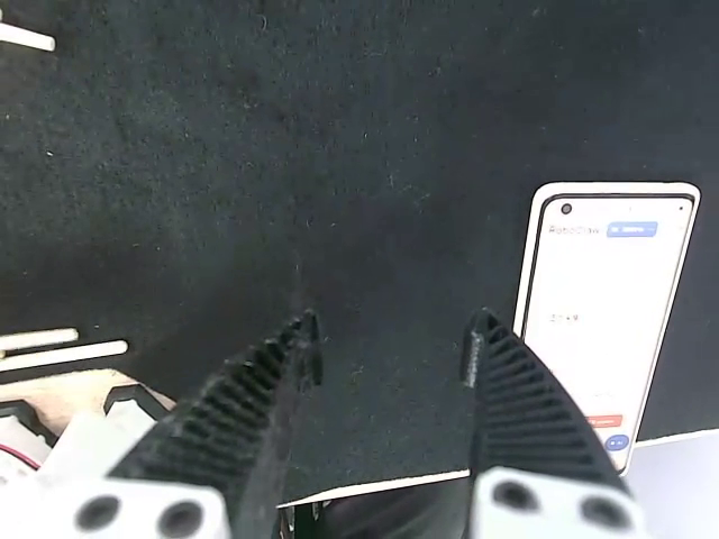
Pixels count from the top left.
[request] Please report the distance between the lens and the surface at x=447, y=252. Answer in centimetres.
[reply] Roughly 24.3 centimetres.
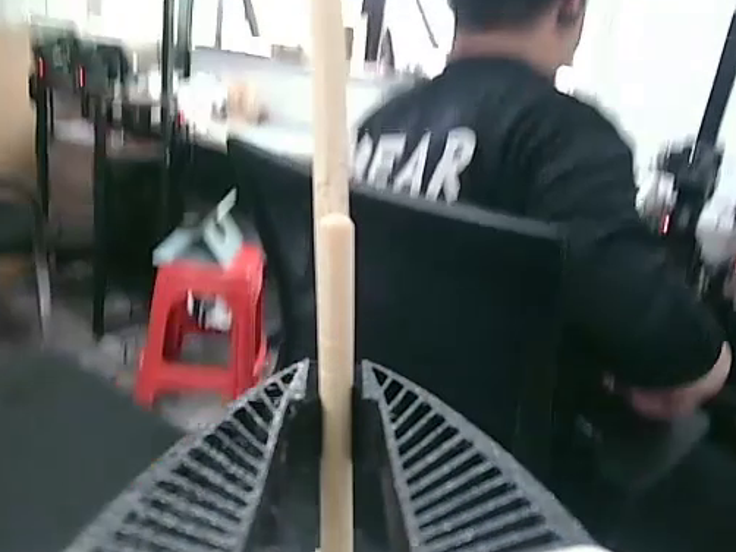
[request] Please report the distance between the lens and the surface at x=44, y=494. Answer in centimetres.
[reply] Roughly 44.6 centimetres.
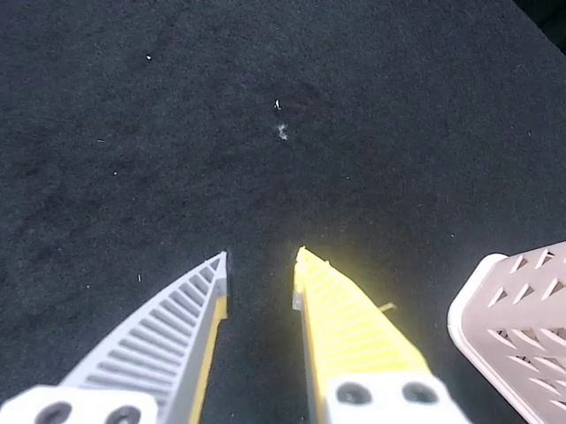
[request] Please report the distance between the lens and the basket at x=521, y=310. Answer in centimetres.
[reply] Roughly 19.4 centimetres.
